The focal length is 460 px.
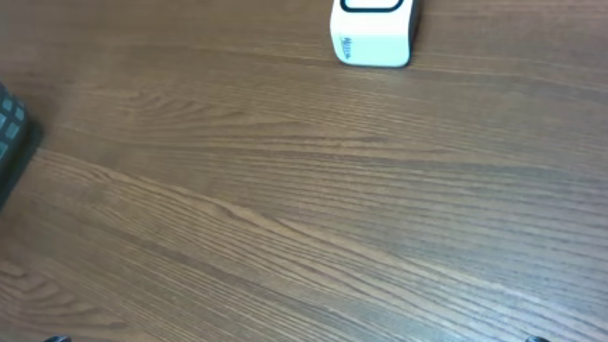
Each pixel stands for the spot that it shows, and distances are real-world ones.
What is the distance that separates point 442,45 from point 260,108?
0.228 metres

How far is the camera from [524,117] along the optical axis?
459 millimetres

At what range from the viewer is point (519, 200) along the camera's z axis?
421 millimetres

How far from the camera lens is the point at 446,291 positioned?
40.1 cm

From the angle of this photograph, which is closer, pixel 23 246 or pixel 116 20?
pixel 23 246

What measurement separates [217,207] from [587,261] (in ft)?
1.210

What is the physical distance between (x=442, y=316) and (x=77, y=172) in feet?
1.673

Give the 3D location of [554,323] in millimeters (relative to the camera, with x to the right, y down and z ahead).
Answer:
(203, 124, 364)

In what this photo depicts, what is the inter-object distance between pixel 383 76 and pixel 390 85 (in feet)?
0.059

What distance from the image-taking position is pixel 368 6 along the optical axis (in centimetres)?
50.7

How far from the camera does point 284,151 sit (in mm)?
530

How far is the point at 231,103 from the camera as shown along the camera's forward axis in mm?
594

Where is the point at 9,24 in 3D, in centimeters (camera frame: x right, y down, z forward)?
(-58.3, -29.0, 89.3)

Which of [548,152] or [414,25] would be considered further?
[414,25]

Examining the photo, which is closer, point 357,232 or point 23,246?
point 357,232

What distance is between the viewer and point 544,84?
47.0 cm

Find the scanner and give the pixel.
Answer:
(376, 6)

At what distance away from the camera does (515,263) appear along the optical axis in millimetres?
395
